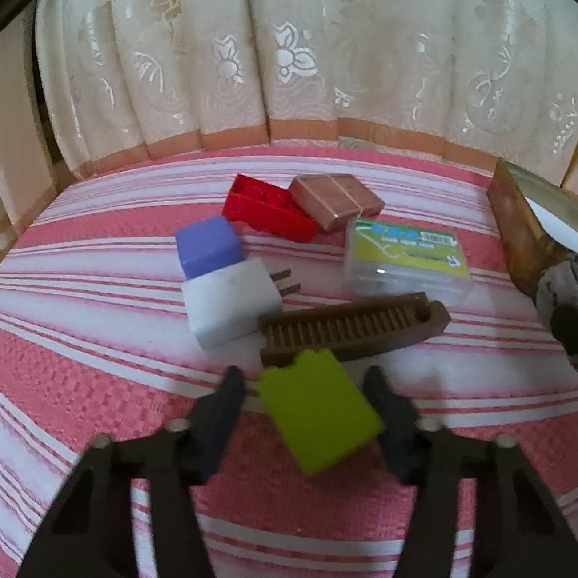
**Question:** If the picture were reflected across its vertical centre line, is the green block @ 324,418 then to the right or left of the blue cube @ 208,245?
A: right
B: left
**Answer:** B

**Question:** A time-of-flight sensor at the camera times light round trips. Which gives the longer round trip: the blue cube @ 208,245 or the green block @ 324,418?
A: the green block
B: the blue cube
**Answer:** B

**Question:** If you stuck a marker halfway between the white cube @ 225,302 and the green block @ 324,418, which side of the marker would the green block @ 324,418 be on, left or right?
A: left
B: right
**Answer:** B

**Question:** When handing tools across in bottom-to-top image order, which of the green block @ 324,418 or the red block @ 267,207 passes over first?
A: the red block
B: the green block
**Answer:** B

